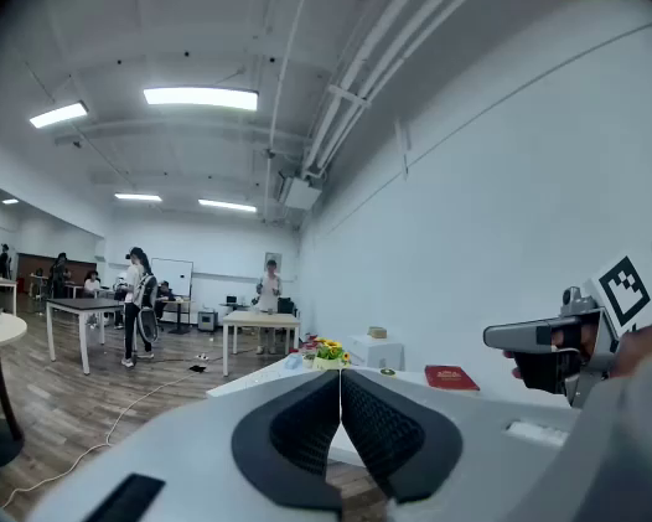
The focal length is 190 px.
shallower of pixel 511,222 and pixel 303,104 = pixel 511,222
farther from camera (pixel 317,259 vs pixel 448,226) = pixel 317,259
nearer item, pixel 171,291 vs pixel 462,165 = pixel 462,165
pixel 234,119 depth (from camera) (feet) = 8.0
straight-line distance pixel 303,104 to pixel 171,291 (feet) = 16.6
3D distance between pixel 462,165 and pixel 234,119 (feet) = 10.4
